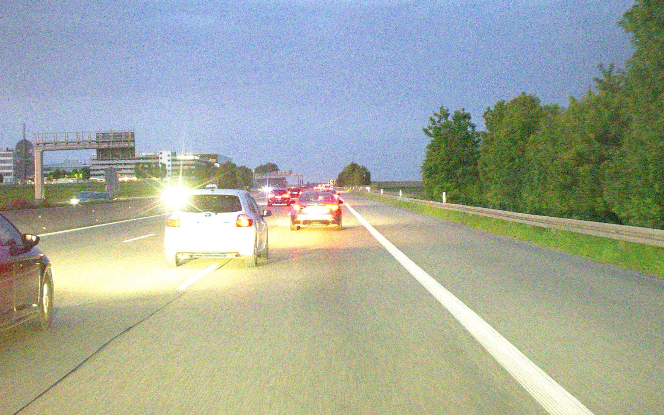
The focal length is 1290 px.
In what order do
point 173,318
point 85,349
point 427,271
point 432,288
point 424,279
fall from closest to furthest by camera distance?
point 85,349 < point 173,318 < point 432,288 < point 424,279 < point 427,271

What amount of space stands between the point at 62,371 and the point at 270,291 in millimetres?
8626

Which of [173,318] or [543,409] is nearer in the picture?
[543,409]

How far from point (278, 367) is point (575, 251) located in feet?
67.8

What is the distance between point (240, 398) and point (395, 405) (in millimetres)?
1142

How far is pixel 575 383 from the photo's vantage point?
10187 millimetres

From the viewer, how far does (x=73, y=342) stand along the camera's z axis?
1291 cm

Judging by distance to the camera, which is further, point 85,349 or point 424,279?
point 424,279

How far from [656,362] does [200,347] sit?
4.27 meters

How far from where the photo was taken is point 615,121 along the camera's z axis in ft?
141

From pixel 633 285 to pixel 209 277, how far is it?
7.08 metres

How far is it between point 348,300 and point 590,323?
4039mm

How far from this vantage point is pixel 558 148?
162 feet

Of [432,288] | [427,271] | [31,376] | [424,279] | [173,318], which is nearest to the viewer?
[31,376]

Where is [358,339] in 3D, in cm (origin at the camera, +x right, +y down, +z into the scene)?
(27, 134, 1312)

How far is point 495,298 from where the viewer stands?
17.9 m

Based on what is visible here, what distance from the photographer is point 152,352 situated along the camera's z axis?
12.0m

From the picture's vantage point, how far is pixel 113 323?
14743 mm

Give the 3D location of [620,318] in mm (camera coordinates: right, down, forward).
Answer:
(3416, 1308, 15256)

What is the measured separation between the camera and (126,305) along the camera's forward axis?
55.6ft

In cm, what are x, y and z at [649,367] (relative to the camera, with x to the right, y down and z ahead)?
(274, 138, 1113)

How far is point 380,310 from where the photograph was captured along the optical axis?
647 inches

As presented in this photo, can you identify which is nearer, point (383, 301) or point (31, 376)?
point (31, 376)
